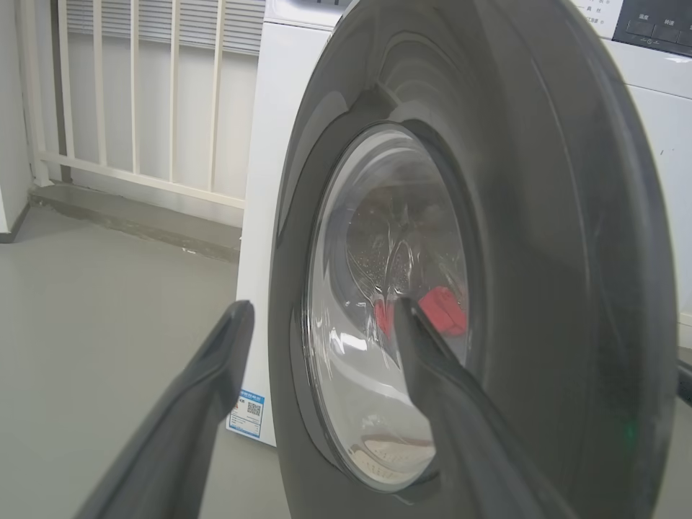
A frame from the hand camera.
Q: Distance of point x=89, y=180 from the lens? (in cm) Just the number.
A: 149.3
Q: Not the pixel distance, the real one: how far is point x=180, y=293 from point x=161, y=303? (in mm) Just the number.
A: 83
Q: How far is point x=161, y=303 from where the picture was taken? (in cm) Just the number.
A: 105.5
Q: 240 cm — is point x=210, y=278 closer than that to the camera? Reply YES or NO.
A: YES.
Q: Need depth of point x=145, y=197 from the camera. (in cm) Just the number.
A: 149.2
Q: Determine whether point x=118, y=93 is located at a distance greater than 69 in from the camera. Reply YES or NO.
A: NO.
